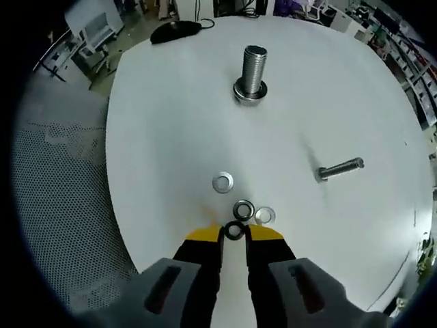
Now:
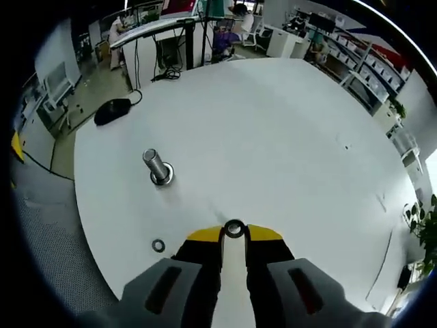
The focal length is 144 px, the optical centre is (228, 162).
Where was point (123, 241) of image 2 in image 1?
[165, 171]
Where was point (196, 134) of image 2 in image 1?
[287, 66]
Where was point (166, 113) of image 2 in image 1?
[247, 40]
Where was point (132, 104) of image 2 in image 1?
[202, 27]
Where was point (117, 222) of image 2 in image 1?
[162, 143]
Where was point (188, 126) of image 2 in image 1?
[275, 56]
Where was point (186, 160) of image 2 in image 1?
[276, 86]
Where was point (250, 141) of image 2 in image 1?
[339, 93]
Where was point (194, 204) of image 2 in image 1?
[284, 136]
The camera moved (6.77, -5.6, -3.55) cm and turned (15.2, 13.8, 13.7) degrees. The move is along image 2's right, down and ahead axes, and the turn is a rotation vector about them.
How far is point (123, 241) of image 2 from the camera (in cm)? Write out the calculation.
In image 1: (165, 171)
Lens distortion: too large to triangulate
Depth by eye ≈ 14.5 cm
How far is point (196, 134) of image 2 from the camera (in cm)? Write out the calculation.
In image 1: (287, 66)
Lens distortion: too large to triangulate
Depth by eye ≈ 25.0 cm
